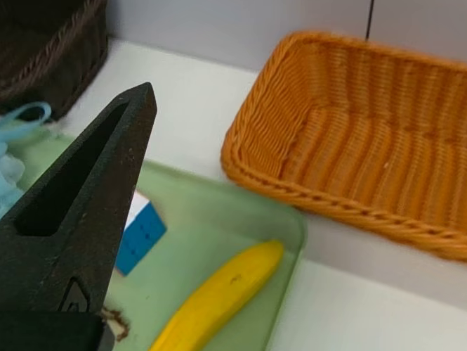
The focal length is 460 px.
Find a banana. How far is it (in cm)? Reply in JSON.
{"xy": [231, 287], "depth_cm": 36.0}
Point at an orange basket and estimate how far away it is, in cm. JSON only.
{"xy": [368, 139], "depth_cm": 49.0}
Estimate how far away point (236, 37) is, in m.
0.53
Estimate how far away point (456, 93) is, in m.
0.46
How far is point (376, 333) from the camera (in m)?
0.37
